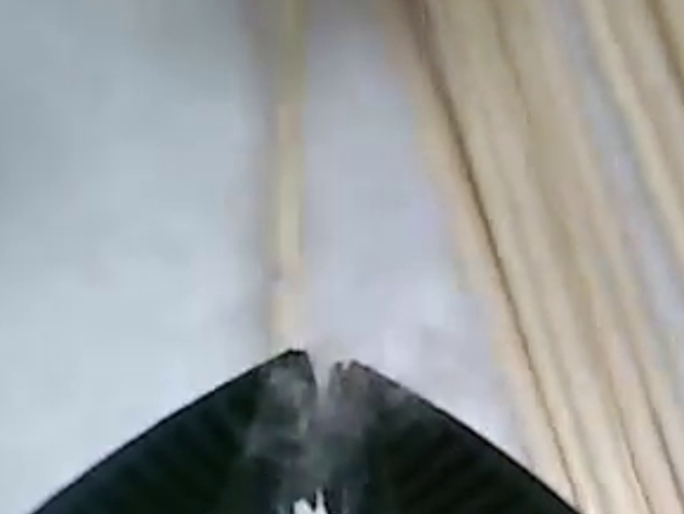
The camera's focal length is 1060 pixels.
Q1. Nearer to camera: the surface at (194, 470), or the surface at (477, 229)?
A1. the surface at (194, 470)

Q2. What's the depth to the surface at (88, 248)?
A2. 17.5cm

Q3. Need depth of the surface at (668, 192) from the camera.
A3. 18.3cm

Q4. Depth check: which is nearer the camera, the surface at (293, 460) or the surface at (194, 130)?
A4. the surface at (293, 460)

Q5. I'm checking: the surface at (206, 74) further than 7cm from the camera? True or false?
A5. true

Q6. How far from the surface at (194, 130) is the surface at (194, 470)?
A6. 7.6cm

